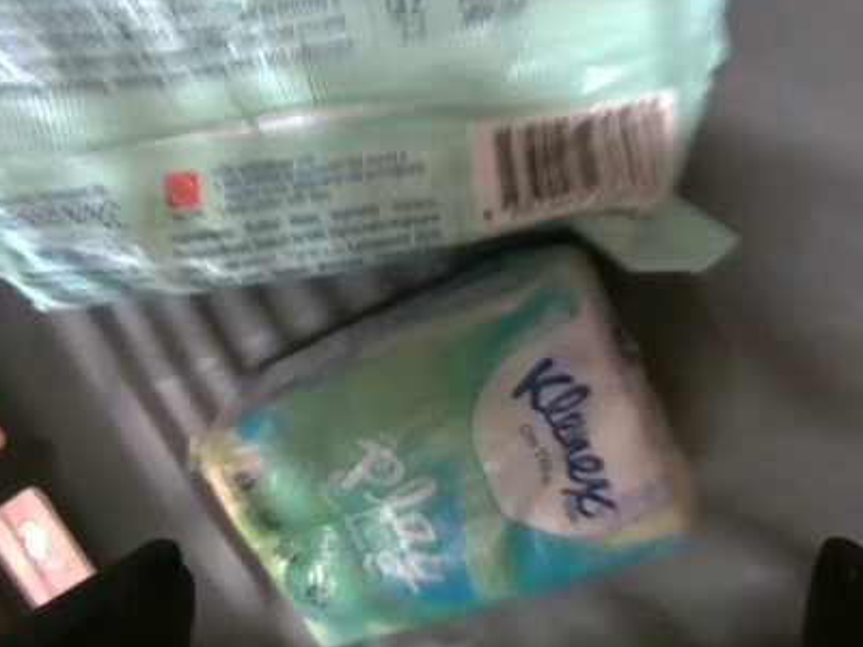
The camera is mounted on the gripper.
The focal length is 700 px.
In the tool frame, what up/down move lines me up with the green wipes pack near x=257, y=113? 5.6 cm up.
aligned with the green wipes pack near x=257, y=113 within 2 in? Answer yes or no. No.
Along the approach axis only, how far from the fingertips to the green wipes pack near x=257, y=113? 3.3 cm.
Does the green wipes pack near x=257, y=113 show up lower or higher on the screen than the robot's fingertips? Higher.
